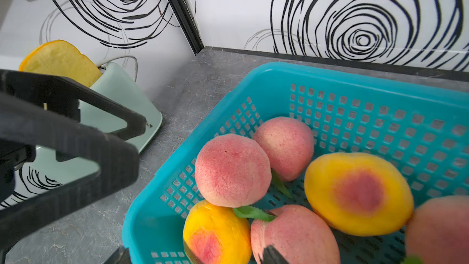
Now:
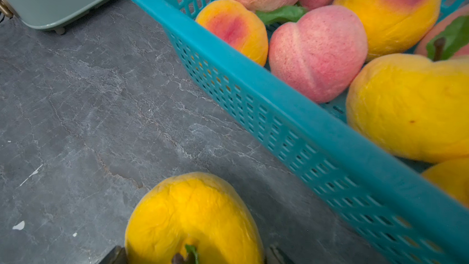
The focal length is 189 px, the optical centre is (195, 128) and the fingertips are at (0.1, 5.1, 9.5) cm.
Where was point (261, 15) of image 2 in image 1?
[236, 211]
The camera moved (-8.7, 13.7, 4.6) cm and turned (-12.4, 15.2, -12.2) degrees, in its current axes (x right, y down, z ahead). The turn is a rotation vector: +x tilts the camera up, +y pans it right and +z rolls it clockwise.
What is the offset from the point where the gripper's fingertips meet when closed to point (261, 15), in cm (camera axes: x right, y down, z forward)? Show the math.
In image 1: (236, 211)
Lens distortion: small, but non-square pixels can throw off triangulation
Estimated depth ≈ 17.3 cm
Right of the camera ≈ 6.0 cm
Down from the camera ≈ -9.7 cm
From the fingertips = (right, down, depth) - fingertips = (6.0, -9.7, 17.3) - (0.1, 5.1, 9.5) = (5.9, -14.8, 7.8) cm
Between the fingers? no
